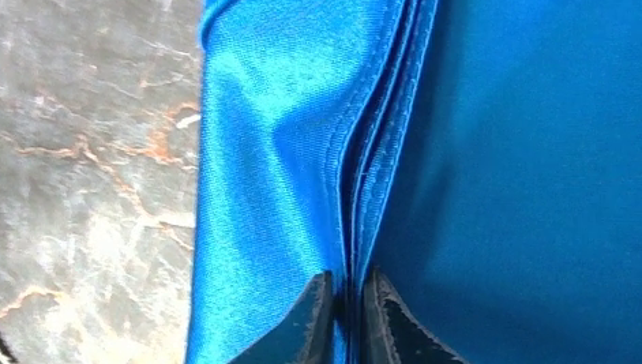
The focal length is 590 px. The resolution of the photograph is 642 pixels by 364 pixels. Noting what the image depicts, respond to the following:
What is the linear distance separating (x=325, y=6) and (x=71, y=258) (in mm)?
155

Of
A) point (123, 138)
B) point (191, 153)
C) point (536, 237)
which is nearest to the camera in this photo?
point (536, 237)

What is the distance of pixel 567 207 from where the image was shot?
12.8 cm

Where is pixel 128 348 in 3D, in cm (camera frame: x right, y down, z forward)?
(-7.2, 6.3, 22.3)

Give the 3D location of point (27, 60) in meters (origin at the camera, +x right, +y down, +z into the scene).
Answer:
(-0.125, -0.051, 0.262)

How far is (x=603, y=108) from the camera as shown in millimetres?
124

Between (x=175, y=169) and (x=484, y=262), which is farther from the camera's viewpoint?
(x=175, y=169)

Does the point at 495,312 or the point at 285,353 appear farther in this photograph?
the point at 495,312

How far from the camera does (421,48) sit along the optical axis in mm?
143

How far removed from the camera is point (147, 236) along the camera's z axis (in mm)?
216

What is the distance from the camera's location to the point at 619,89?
0.400 ft

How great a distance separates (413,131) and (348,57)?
0.085ft

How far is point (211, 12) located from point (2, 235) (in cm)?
17.1

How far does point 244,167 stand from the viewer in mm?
167

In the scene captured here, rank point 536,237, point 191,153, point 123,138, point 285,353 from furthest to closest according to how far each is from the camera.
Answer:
point 123,138 > point 191,153 > point 536,237 > point 285,353

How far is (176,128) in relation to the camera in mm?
207

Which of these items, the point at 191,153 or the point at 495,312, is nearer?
the point at 495,312

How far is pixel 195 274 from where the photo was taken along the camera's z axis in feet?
0.589

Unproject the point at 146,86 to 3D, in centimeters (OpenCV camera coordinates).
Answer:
(-6.2, -3.4, 21.6)

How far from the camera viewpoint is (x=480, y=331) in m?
0.138

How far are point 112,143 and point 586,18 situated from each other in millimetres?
171

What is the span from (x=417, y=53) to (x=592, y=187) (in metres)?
0.051

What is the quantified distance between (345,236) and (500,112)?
0.159 ft
